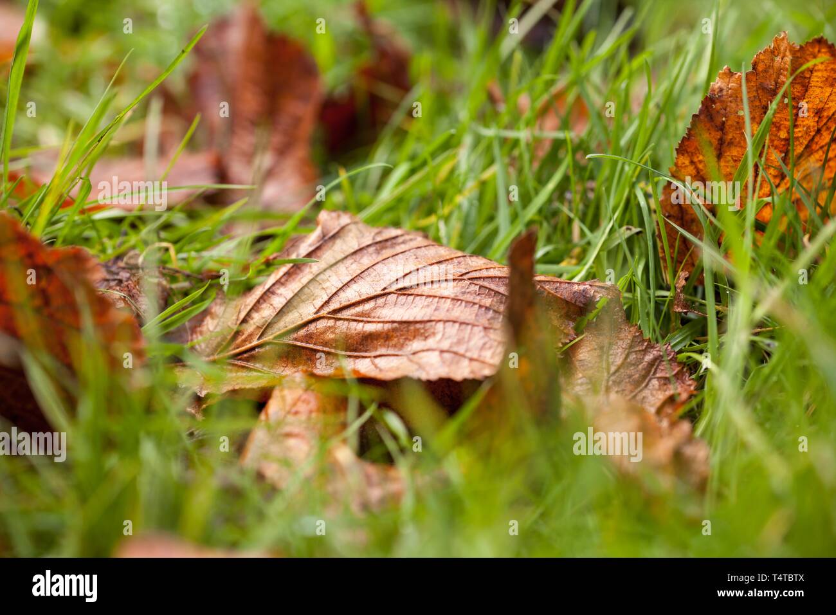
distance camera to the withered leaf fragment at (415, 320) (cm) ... 24.1
